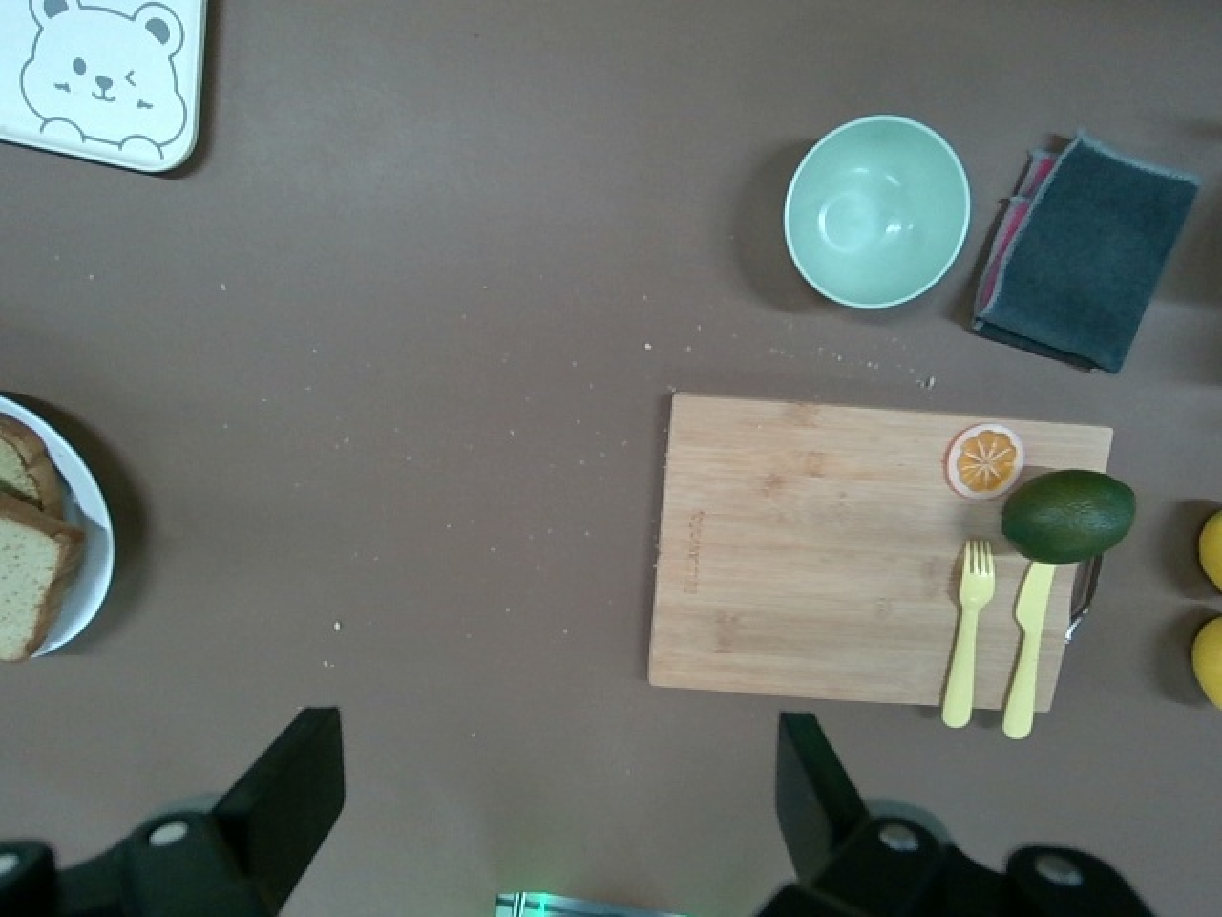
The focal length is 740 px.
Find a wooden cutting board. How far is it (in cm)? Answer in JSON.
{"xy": [816, 526], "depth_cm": 56.2}
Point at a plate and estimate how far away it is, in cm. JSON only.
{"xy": [86, 511], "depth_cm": 56.7}
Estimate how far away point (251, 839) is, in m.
0.113
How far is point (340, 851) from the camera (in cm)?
65.9
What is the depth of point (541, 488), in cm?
57.6
